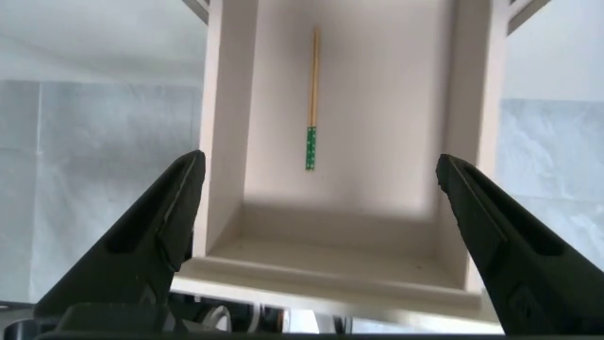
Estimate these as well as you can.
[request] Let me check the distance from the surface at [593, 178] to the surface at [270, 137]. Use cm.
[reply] It's about 76.6 cm.
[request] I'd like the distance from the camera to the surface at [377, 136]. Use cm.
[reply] It's about 45.8 cm away.
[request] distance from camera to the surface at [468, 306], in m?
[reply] It's roughly 0.318 m from the lens.
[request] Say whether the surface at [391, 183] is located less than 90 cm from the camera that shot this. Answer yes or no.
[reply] yes
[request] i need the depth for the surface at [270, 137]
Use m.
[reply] The camera is 0.489 m from the surface at [270, 137].
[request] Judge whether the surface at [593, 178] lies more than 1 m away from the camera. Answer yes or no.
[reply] no
